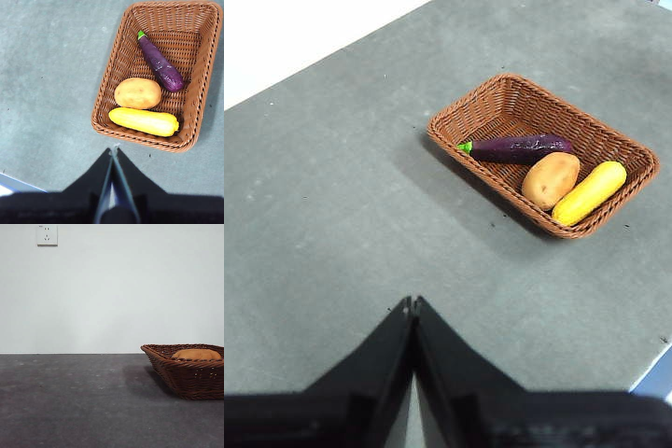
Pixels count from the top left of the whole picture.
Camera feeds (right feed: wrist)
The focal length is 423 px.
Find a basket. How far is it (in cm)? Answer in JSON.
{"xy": [481, 102], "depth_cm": 69.1}
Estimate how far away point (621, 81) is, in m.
0.760
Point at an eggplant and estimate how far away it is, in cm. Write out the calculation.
Location: (518, 147)
Edges: (514, 137), (515, 164)
Apparent span = sqrt((515 - 514)**2 + (164 - 137)**2) = 27 px
True span ~ 4.0 cm
Depth = focal length * true span / apparent span = 423 * 4.0 / 27 = 62.7 cm
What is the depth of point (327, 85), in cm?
82.3
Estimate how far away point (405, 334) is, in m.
0.105
